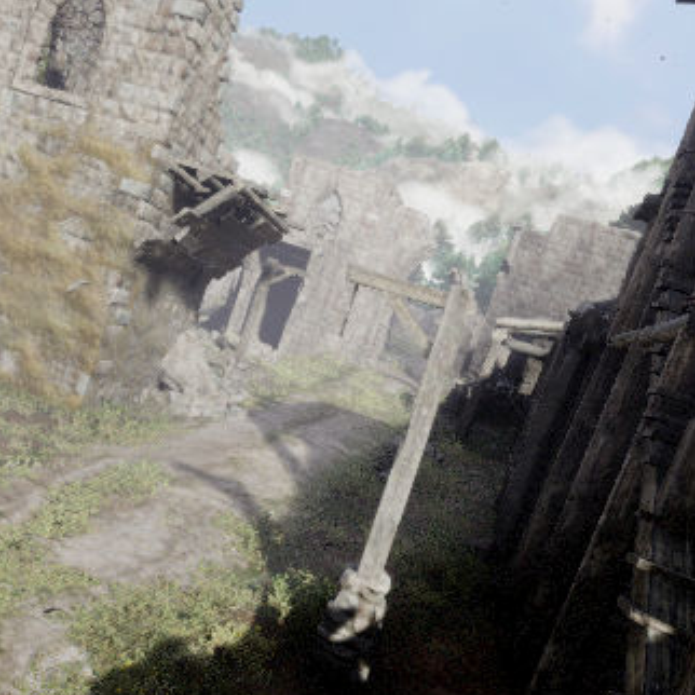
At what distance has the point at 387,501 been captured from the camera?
8153 millimetres

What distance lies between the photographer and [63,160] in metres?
15.7

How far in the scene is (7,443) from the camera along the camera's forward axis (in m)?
12.3

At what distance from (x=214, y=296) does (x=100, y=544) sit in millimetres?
62788

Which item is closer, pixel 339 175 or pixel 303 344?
pixel 303 344

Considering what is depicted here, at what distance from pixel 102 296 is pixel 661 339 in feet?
38.7

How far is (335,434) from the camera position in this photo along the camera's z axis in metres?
21.3

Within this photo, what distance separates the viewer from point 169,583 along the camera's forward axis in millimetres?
8746

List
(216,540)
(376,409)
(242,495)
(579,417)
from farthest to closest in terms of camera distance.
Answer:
(376,409) → (242,495) → (579,417) → (216,540)

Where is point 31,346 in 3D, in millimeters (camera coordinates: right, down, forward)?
(-7502, -19, 15699)

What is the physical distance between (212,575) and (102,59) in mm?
12236

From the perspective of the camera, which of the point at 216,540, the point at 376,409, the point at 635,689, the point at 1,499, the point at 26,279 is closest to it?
the point at 635,689

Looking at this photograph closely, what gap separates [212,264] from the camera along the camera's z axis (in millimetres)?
19189

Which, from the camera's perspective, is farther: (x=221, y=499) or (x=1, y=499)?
(x=221, y=499)

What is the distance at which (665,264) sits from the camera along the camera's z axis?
961 centimetres

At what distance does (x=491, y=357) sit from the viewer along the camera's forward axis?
26.6 meters

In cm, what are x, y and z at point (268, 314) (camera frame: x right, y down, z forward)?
(-474, -192, 3997)

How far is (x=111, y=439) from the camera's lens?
14093 mm

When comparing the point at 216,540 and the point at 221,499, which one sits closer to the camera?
the point at 216,540

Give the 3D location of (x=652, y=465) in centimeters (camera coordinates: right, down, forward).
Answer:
(279, 110, 664)

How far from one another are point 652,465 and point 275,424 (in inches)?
576

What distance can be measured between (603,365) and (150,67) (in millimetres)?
11639

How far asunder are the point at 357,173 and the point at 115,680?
117ft
